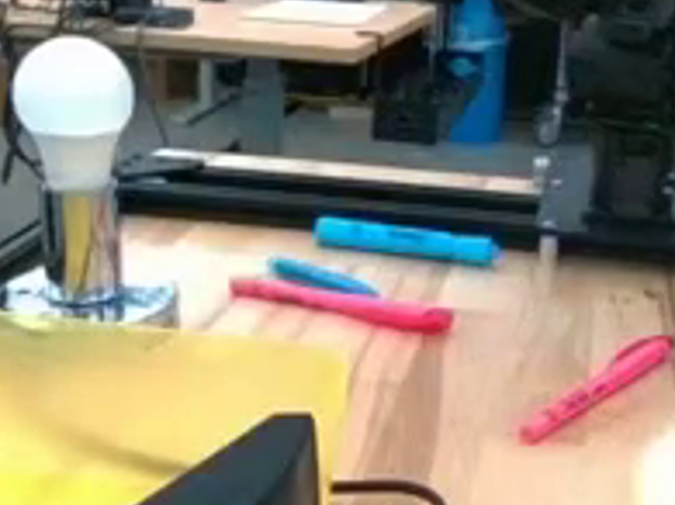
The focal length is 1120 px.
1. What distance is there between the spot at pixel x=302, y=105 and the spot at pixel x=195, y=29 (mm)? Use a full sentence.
The segment joining the spot at pixel x=302, y=105 and the spot at pixel x=195, y=29 has a length of 657mm.
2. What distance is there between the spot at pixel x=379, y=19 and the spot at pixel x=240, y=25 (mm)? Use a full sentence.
The segment joining the spot at pixel x=379, y=19 and the spot at pixel x=240, y=25 has a length of 323mm.
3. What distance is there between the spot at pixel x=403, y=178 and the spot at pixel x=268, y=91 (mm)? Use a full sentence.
The segment joining the spot at pixel x=403, y=178 and the spot at pixel x=268, y=91 has a length of 1479mm.
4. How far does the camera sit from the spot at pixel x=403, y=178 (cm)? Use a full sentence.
Seen from the camera, the spot at pixel x=403, y=178 lies at a depth of 86.8cm.
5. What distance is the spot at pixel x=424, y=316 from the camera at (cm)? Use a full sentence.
The camera is separated from the spot at pixel x=424, y=316 by 62.7cm.
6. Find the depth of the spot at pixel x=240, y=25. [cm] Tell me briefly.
The spot at pixel x=240, y=25 is at a depth of 211.0cm.
